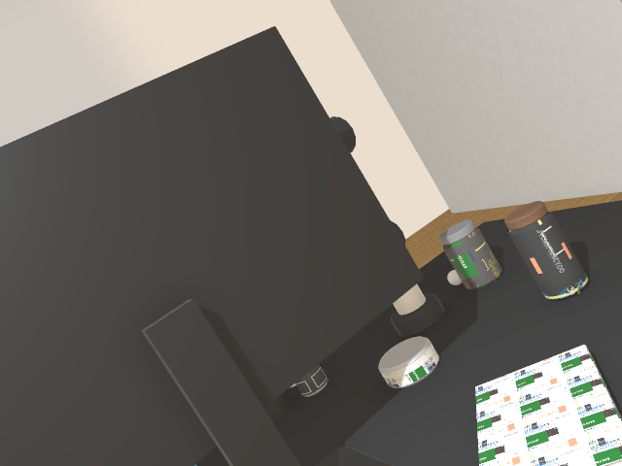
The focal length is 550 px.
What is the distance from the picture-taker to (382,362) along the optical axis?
0.805 m

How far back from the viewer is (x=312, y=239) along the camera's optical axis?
64.1 centimetres

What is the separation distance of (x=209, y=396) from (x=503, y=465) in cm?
27.8

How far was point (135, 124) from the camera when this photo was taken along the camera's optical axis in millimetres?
576

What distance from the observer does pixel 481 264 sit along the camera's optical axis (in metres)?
0.942

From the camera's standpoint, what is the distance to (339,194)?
0.665 m

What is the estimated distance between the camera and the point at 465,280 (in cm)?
96.6

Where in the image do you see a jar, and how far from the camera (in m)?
[470,255], 0.941 m

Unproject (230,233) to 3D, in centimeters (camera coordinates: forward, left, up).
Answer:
(60.1, 8.7, -0.1)

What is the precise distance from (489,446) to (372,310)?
20.0 cm

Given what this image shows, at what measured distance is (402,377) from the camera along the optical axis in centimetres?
76.4

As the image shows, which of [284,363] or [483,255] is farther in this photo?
[483,255]

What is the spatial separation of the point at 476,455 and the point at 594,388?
0.429ft

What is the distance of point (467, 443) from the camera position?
578 mm

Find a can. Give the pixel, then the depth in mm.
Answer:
(408, 362), 760 mm

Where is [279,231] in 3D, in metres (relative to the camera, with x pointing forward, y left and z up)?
(0.625, 0.036, 0.002)

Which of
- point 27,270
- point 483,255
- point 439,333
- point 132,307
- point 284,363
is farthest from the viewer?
point 483,255

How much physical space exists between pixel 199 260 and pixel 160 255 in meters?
0.040

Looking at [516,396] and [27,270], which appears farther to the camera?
[516,396]
